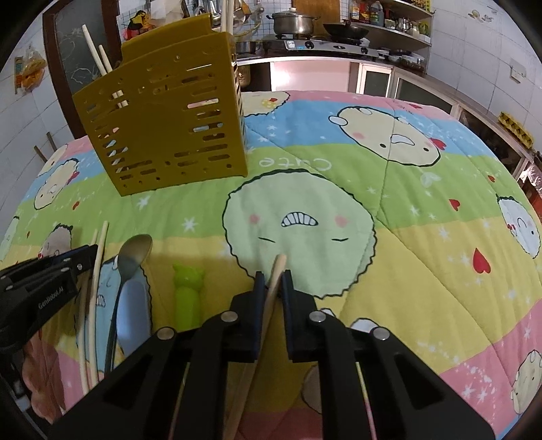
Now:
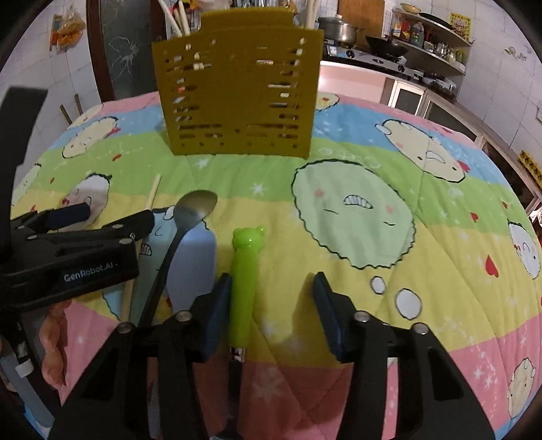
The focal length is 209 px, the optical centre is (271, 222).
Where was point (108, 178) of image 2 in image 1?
[70, 229]
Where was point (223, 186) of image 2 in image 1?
[159, 226]
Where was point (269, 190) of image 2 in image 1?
[201, 225]
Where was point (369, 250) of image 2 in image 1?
[313, 278]
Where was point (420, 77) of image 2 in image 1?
[386, 56]
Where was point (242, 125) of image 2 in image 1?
[170, 156]
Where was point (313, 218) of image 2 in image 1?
[246, 251]
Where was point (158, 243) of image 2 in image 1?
[109, 294]
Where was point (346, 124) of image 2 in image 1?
[295, 124]
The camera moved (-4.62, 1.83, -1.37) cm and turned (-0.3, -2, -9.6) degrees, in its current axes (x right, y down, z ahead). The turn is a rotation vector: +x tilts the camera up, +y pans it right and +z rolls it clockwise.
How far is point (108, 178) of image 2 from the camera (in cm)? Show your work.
Same point in image 1: (70, 229)
Lens distortion: too large to triangulate
Depth ≈ 18.5 cm
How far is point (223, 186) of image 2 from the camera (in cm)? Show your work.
Same point in image 1: (159, 226)
Lens distortion: too large to triangulate
Depth ≈ 17.3 cm
